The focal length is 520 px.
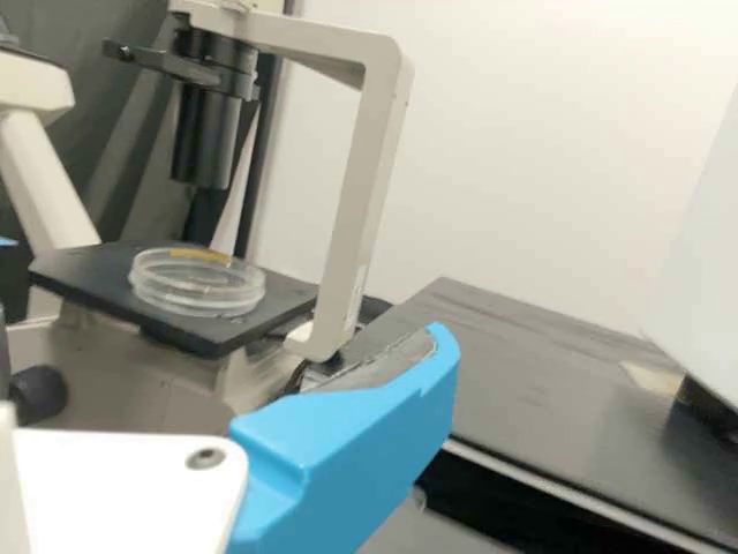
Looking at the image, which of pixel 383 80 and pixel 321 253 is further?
pixel 321 253

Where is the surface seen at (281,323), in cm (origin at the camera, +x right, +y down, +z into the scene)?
(-6.6, 3.6, 39.2)

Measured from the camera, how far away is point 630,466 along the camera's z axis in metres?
0.354

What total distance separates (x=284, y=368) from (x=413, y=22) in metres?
0.773

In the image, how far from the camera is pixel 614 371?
1.855 feet

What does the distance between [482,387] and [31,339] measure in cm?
33.7

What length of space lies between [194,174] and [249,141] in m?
0.704

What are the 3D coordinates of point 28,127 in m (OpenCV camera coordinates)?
(-0.294, -0.129, 0.451)

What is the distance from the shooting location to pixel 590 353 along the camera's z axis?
0.611 metres

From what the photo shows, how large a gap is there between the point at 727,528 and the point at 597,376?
0.754 feet

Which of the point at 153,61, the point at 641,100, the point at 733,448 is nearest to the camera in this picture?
the point at 153,61

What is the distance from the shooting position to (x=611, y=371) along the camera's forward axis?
56.4 centimetres

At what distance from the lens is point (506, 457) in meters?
0.329

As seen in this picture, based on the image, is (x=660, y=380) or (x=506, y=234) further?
(x=506, y=234)

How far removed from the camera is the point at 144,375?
366mm

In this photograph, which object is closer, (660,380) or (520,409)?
(520,409)

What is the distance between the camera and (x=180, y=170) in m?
0.383

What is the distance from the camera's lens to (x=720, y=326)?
0.438 metres

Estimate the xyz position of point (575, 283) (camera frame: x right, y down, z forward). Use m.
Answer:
(0.369, 0.012, 0.929)

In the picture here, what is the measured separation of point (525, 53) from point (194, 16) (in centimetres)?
71.7

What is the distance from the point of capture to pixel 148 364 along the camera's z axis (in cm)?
36.5

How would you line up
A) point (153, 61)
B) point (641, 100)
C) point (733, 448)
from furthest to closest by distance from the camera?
point (641, 100) → point (733, 448) → point (153, 61)

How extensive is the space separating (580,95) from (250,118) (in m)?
0.611
